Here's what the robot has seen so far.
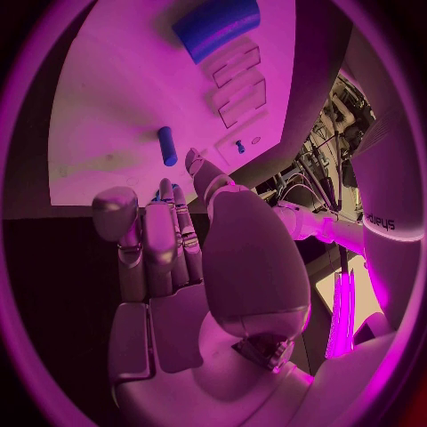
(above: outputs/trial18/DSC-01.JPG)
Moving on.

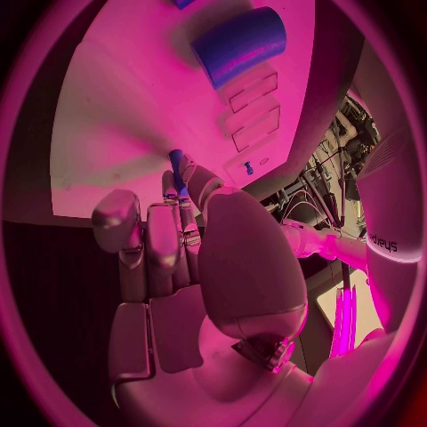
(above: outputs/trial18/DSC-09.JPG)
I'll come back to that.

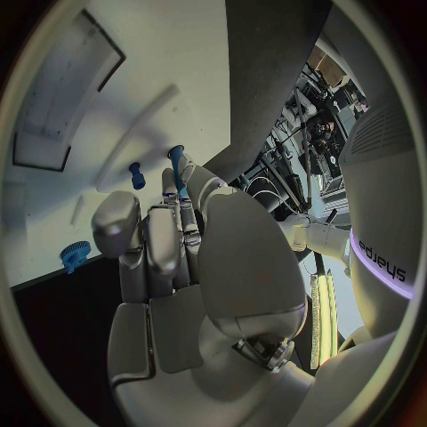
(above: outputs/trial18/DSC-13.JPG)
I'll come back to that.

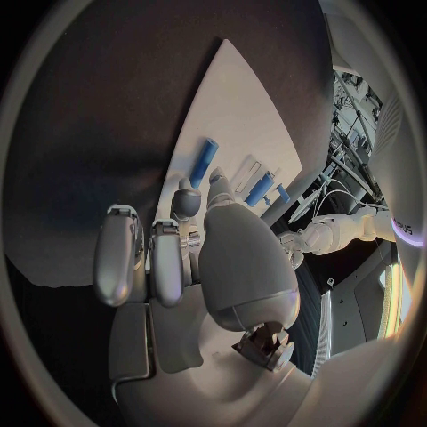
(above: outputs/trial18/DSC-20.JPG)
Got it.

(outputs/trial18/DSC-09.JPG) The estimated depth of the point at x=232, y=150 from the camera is 182 mm.
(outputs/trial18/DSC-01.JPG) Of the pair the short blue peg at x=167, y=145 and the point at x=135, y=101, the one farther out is the short blue peg at x=167, y=145.
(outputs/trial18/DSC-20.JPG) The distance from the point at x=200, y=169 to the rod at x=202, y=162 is 7 mm.
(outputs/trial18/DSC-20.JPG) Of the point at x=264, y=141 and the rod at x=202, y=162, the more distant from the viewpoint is the point at x=264, y=141.
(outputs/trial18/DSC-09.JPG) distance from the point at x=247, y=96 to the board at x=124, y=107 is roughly 111 mm
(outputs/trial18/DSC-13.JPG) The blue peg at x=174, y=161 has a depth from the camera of 122 mm.
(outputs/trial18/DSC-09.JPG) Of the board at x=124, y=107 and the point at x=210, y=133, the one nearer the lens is the board at x=124, y=107.
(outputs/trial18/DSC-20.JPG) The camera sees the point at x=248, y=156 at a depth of 169 mm.
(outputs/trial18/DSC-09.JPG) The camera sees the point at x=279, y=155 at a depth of 252 mm.
